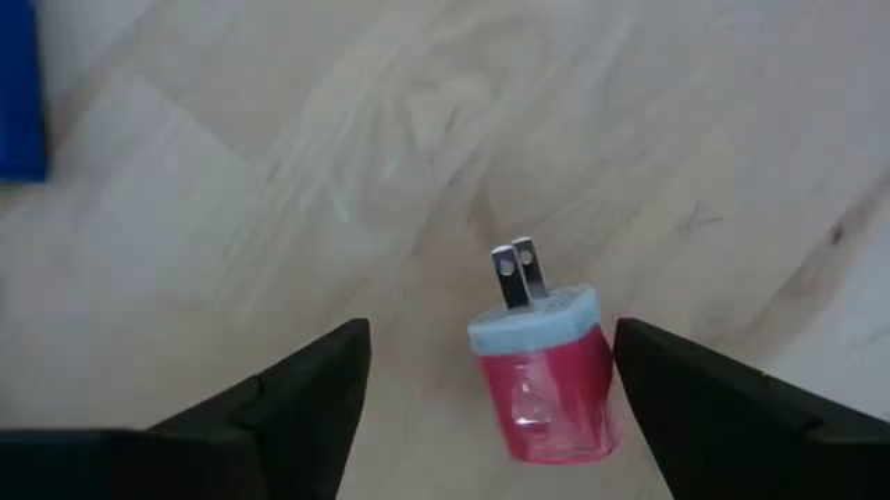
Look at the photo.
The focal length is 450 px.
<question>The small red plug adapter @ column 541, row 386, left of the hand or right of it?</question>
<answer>That's right.</answer>
